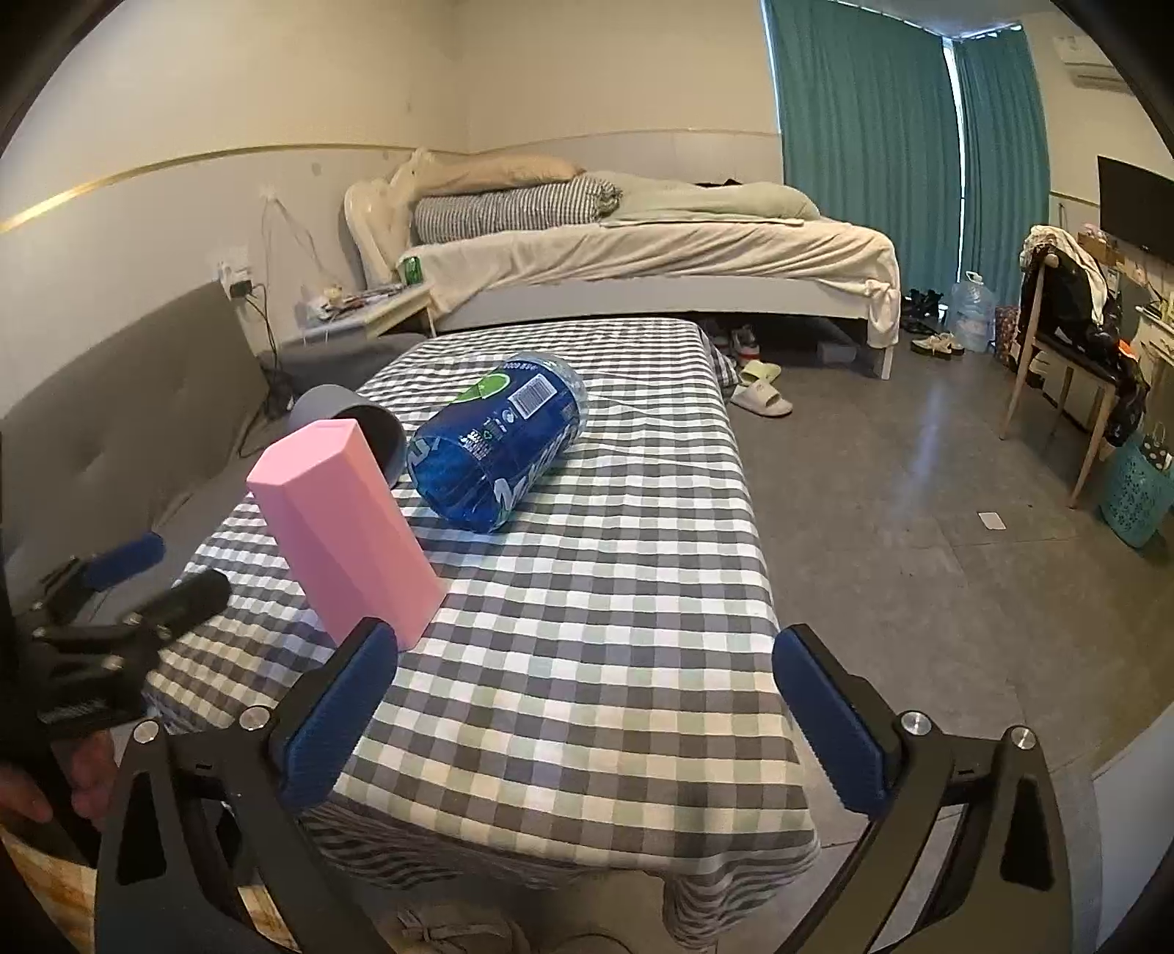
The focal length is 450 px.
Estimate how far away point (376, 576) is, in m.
0.168
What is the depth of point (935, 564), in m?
0.768
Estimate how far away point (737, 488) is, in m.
0.257
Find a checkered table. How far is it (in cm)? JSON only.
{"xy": [608, 557], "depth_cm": 22.2}
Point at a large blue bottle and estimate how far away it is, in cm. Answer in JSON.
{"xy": [499, 448], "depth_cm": 22.5}
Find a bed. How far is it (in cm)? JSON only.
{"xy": [646, 257], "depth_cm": 144.5}
